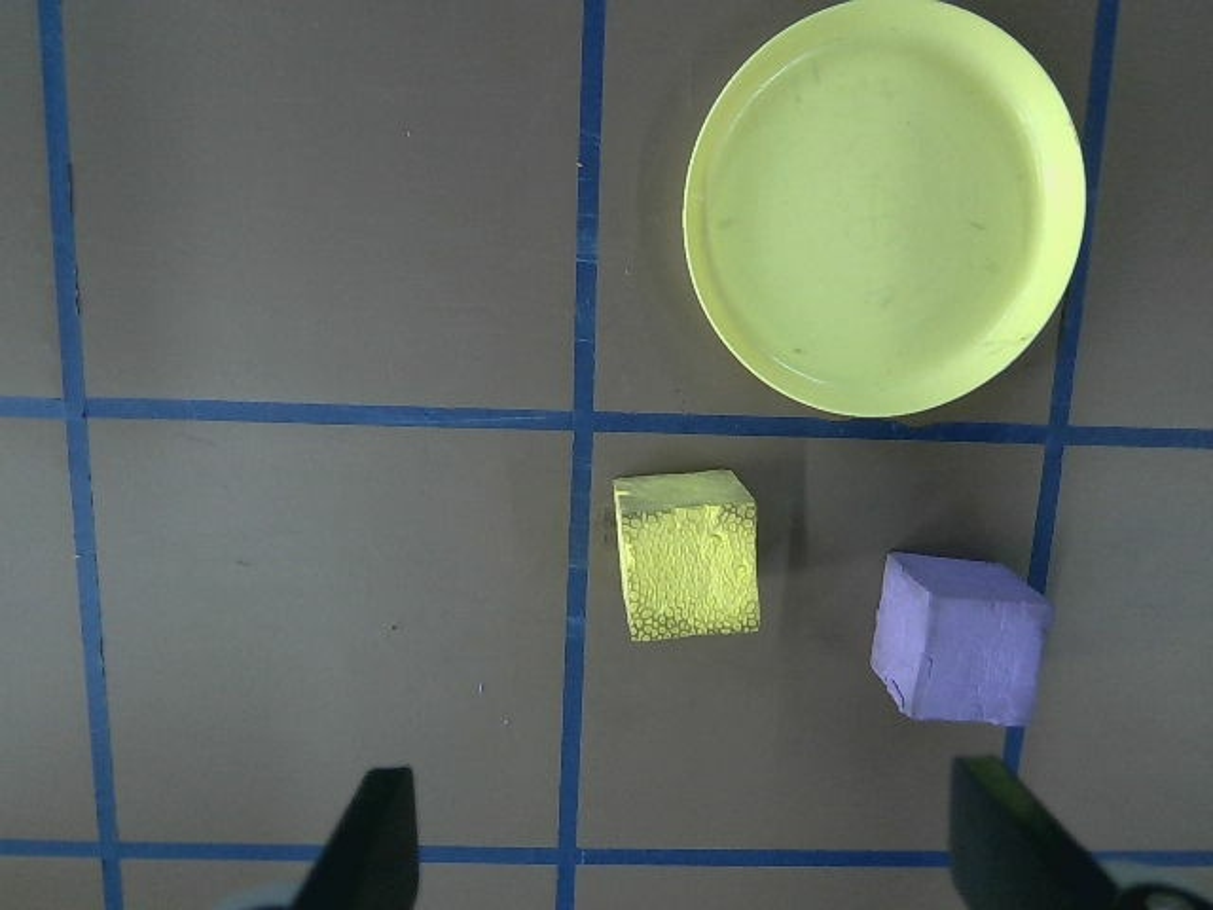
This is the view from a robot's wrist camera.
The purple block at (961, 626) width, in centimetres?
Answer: For the purple block at (961, 626), the width is 7.7 centimetres.
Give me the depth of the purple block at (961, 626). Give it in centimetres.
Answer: The purple block at (961, 626) has a depth from the camera of 39.8 centimetres.
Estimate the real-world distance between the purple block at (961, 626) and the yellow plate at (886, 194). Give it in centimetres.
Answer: Straight-line distance, the purple block at (961, 626) to the yellow plate at (886, 194): 20.4 centimetres.
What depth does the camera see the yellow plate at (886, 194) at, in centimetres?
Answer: The distance from the camera to the yellow plate at (886, 194) is 41.4 centimetres.
